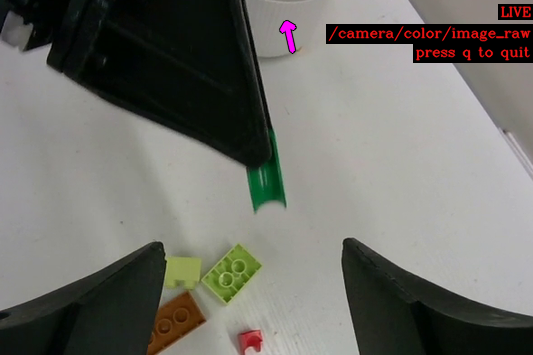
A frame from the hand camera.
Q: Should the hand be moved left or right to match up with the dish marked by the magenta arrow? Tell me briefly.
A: Looks like right.
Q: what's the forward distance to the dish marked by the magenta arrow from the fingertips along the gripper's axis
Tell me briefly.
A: 296 millimetres in the pointing direction.
